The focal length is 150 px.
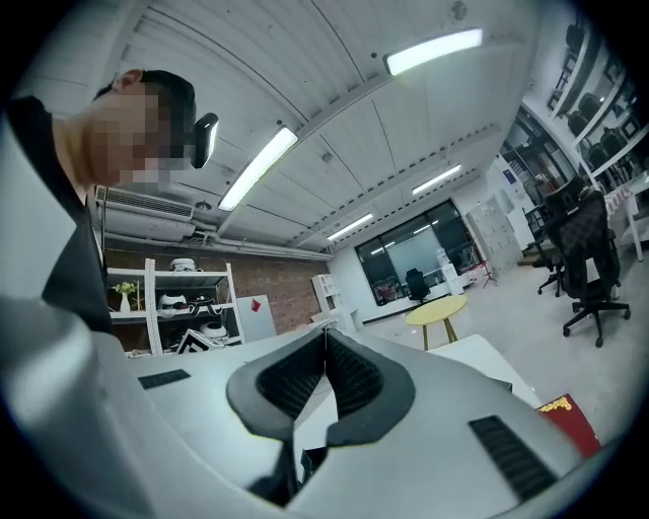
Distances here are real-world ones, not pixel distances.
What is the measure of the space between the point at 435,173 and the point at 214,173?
441.3 cm

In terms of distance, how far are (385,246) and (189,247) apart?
5168mm

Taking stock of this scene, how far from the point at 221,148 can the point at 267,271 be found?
263.7 cm

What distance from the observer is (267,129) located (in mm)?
1313

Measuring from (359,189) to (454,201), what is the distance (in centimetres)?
336.5

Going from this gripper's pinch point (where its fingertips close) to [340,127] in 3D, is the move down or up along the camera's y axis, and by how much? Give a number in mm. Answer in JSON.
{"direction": "up", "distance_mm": 1630}

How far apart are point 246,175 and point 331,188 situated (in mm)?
1616

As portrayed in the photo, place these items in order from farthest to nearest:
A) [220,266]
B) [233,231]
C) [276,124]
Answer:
[233,231]
[220,266]
[276,124]

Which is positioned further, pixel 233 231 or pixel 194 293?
pixel 233 231

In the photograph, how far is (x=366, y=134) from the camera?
68.56 inches

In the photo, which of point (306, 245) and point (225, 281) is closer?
point (225, 281)

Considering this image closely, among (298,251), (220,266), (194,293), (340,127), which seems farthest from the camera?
(298,251)

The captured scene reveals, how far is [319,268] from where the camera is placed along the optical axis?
17.287 ft

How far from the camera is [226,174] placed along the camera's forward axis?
163.7cm

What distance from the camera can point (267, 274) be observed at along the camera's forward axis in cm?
338.0

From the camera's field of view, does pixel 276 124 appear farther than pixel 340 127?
No

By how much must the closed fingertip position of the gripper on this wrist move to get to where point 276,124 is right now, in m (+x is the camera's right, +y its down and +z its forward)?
(-0.516, -1.447, 1.188)

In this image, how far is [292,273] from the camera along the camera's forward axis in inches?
160.81

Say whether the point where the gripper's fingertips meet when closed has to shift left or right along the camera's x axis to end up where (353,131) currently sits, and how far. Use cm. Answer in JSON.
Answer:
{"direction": "right", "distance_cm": 37.0}

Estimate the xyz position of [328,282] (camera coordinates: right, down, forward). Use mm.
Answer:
(79, 847, 4697)

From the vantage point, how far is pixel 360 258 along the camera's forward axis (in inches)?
207.45

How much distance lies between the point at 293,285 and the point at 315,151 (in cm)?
310.3

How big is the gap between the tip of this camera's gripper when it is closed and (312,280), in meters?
4.518

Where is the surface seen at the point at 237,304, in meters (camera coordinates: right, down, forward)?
(-1.211, 0.686, 1.894)

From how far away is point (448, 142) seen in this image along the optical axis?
208.0 cm

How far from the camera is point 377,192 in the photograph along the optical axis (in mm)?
2963

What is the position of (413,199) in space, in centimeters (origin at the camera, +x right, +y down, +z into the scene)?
(264.8, -168.9, 410.9)
